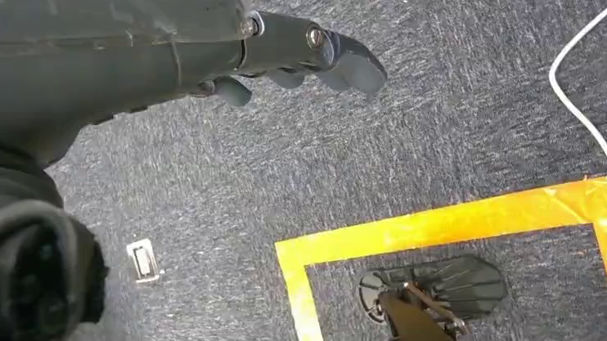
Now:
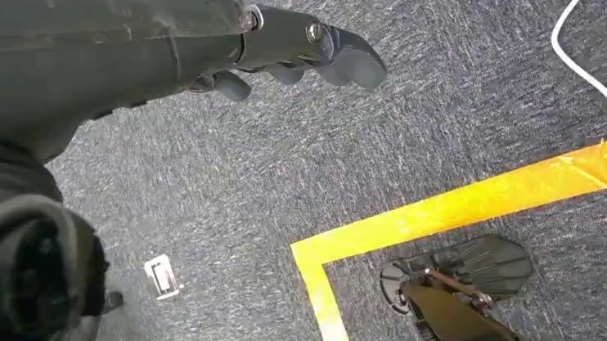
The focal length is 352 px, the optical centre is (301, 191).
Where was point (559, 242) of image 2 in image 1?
[534, 269]
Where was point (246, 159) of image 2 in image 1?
[239, 153]
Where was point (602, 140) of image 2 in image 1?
[585, 177]
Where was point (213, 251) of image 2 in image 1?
[197, 241]
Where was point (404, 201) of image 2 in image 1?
[391, 213]
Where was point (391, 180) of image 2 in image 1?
[380, 191]
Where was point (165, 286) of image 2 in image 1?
[145, 270]
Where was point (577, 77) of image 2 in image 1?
[569, 113]
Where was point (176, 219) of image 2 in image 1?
[162, 205]
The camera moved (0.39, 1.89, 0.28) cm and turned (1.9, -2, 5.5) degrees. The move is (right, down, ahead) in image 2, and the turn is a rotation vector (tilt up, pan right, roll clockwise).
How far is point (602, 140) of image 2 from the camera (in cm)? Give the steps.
In image 1: (585, 177)
Lens distortion: small
With the camera's turn undone = (585, 177) rotated by (-1.9, 2, -5.5) degrees = (603, 160)
Shift in y = 160 - 140 = 20 px
Pixels from centre = 160 - 191 = -31 px
Depth = (focal length × move down - pixels from centre × move ahead) / shift = (352 × 1.89 - (-31) × 0.28) / 20 = (665.28 - (-8.68)) / 20 = 673.96 / 20 = 33.7 cm
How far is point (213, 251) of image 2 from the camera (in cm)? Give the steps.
In image 1: (197, 241)
Lens distortion: small
With the camera's turn undone = (197, 241) rotated by (-1.9, 2, -5.5) degrees = (215, 262)
Shift in y = 262 - 251 = 11 px
Pixels from centre = 262 - 191 = 71 px
Depth = (focal length × move down - pixels from centre × move ahead) / shift = (352 × 1.89 - 71 × 0.28) / 11 = (665.28 - 19.88) / 11 = 645.4 / 11 = 58.7 cm
